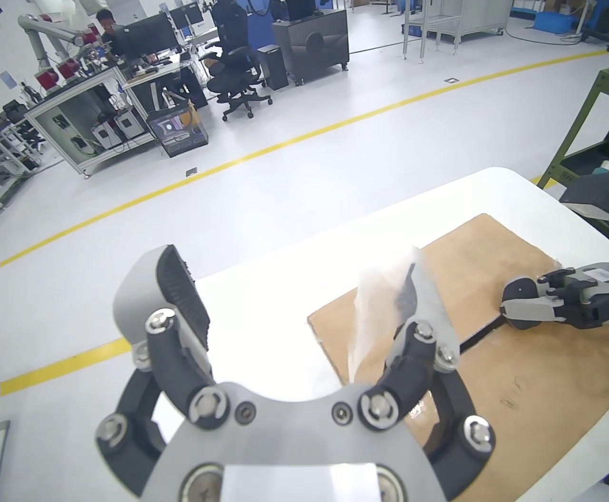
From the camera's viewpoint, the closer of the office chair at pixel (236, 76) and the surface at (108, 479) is the surface at (108, 479).
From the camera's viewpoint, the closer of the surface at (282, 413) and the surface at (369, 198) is the surface at (282, 413).
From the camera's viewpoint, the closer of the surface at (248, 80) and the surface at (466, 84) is the surface at (466, 84).
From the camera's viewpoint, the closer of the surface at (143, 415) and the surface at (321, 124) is the surface at (143, 415).
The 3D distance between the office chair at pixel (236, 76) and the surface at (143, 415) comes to 3.49 metres.
